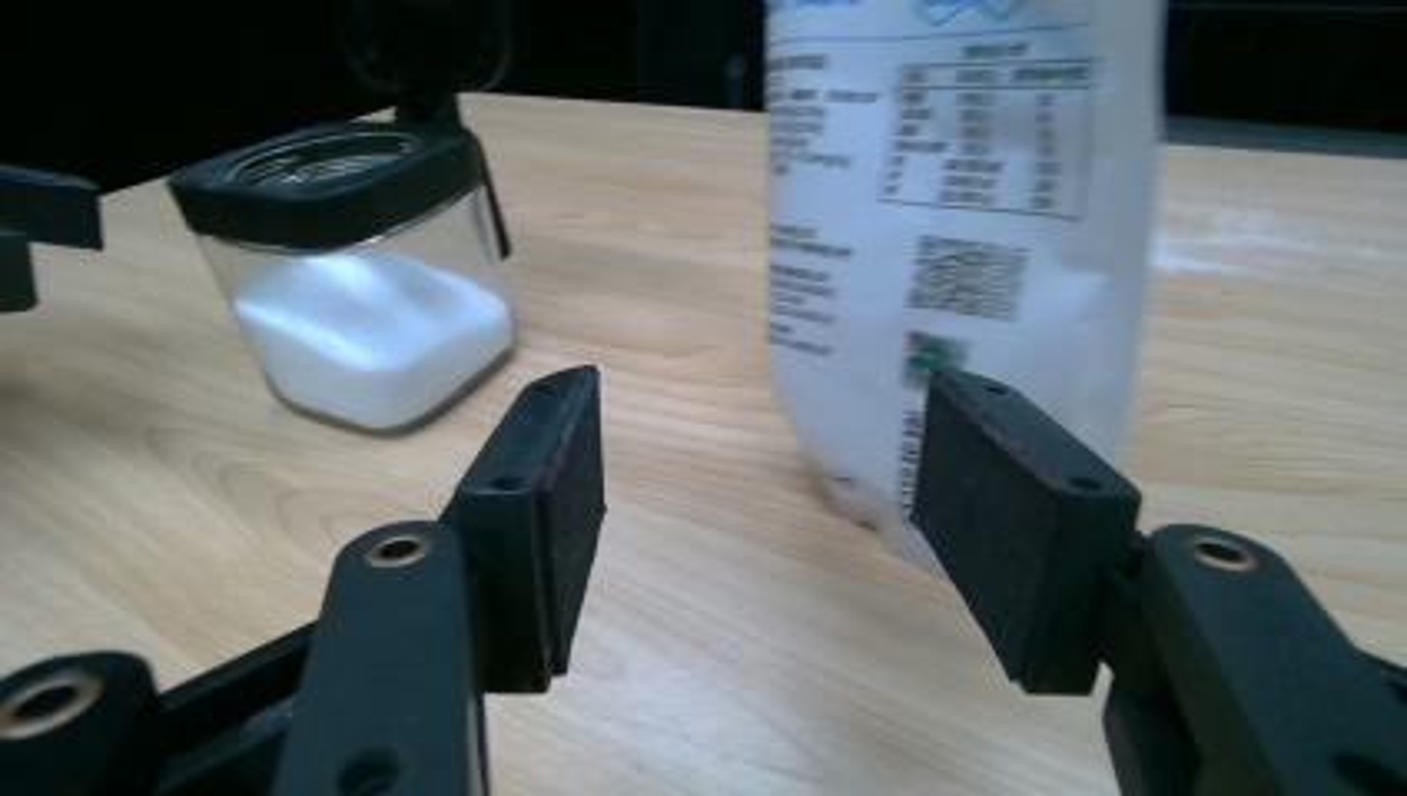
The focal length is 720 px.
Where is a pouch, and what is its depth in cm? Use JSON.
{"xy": [963, 213], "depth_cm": 13.9}
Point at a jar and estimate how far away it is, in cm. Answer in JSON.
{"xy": [356, 276], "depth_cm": 20.9}
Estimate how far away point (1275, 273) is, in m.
0.294
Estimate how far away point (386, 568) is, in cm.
6.7
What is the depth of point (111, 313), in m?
0.328
